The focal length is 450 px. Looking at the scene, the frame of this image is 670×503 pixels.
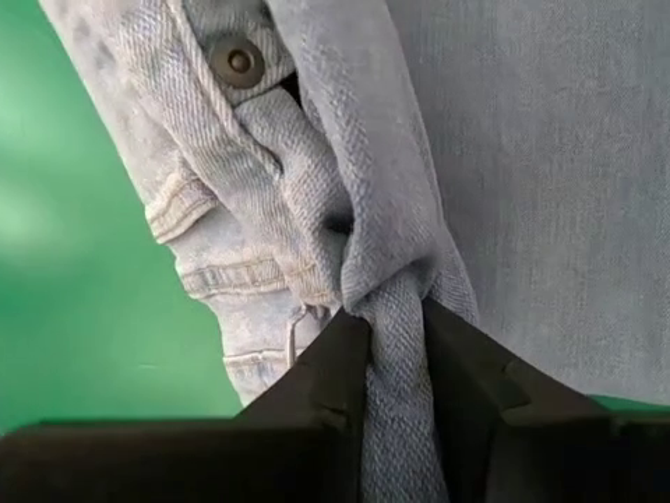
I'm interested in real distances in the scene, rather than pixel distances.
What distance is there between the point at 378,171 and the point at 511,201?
0.113 meters

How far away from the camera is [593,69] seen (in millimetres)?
174

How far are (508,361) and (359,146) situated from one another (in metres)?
0.051

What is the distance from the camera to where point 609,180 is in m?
0.184

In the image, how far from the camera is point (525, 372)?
0.069 metres

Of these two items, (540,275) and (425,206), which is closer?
(425,206)

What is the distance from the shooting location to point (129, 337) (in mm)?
305

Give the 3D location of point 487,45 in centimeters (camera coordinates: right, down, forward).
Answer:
(6.0, -8.1, 17.6)

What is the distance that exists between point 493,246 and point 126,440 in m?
0.180

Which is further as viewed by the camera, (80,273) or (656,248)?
(80,273)

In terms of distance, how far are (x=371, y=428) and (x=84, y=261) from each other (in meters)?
0.291

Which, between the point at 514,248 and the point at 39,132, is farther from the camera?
the point at 39,132

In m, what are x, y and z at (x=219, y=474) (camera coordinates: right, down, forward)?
(-0.009, 0.017, 0.035)

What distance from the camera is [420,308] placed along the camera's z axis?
0.096 meters

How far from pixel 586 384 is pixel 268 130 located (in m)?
0.182

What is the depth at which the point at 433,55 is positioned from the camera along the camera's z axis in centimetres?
17.8

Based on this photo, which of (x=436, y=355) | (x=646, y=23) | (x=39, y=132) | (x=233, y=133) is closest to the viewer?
(x=436, y=355)

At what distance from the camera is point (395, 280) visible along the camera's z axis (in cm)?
9.5

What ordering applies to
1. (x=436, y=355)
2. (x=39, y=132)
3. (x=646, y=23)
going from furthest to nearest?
1. (x=39, y=132)
2. (x=646, y=23)
3. (x=436, y=355)

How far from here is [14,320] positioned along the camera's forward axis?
13.81 inches

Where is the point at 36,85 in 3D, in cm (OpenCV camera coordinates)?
(-19.9, -11.1, 30.2)

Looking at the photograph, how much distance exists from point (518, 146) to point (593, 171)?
33 millimetres

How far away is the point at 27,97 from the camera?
308 mm
